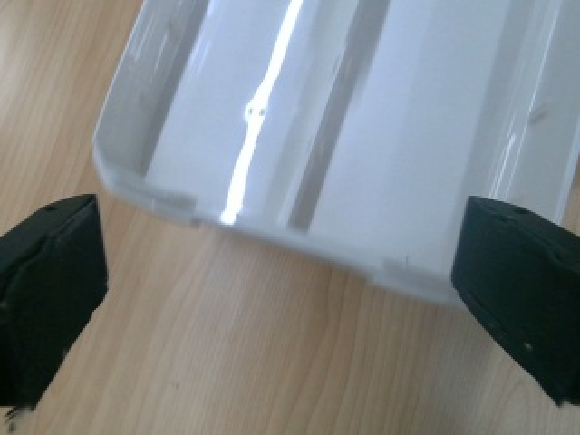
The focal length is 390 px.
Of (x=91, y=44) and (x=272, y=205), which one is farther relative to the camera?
(x=91, y=44)

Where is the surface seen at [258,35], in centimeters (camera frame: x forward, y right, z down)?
(28.0, -2.3, -13.1)

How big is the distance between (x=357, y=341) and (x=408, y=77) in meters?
0.179

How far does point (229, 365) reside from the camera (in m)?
0.269

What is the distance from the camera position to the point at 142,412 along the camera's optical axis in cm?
26.6

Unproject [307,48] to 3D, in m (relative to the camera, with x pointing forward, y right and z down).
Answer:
(0.277, 0.012, -0.119)

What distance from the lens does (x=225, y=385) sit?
0.876ft

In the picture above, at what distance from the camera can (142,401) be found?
0.878 ft

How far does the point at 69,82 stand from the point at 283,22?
186mm

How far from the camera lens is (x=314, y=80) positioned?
273 millimetres

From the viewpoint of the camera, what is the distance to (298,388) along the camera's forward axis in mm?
265

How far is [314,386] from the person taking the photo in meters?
0.264

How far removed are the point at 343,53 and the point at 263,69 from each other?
0.056m

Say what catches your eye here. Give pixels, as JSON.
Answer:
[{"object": "bin wall", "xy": [280, 229]}]

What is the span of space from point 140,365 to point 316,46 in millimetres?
258

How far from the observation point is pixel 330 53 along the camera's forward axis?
275mm
